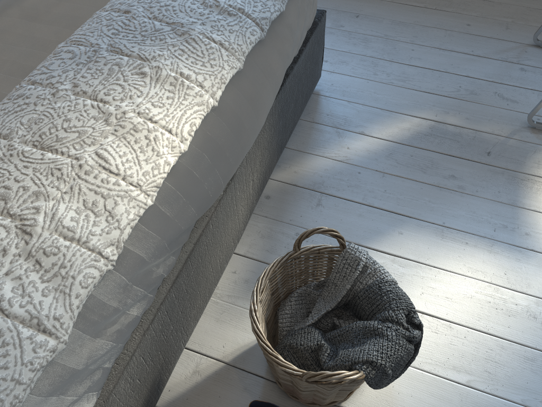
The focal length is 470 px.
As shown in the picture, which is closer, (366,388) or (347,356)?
(347,356)

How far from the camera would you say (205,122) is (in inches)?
39.5

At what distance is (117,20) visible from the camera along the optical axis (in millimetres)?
1075

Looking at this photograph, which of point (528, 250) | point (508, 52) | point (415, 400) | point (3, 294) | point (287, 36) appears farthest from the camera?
point (508, 52)

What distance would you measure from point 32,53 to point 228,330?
83 cm

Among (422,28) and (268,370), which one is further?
(422,28)

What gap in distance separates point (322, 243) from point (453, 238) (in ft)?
1.32

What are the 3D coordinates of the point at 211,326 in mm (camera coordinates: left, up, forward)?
(161, -308, 1265)

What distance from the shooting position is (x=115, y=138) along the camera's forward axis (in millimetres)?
870

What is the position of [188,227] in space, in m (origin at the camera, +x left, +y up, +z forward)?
(0.17, -0.03, 0.99)

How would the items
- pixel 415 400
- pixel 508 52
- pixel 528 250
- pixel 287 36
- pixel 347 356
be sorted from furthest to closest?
1. pixel 508 52
2. pixel 528 250
3. pixel 287 36
4. pixel 415 400
5. pixel 347 356

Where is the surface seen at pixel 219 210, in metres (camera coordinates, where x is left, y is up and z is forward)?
(0.12, 0.00, 1.15)

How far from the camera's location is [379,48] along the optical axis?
2035 mm

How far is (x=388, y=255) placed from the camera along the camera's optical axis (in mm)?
1399

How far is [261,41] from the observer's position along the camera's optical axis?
1.19 meters

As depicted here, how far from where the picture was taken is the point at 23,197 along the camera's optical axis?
78 centimetres

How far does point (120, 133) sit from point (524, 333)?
1121 mm

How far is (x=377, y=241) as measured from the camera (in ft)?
4.68

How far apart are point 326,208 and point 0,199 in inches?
38.0

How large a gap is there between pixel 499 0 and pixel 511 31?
264 millimetres

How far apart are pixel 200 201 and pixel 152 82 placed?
0.85 ft

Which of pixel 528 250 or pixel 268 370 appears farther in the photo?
pixel 528 250

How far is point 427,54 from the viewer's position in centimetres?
200
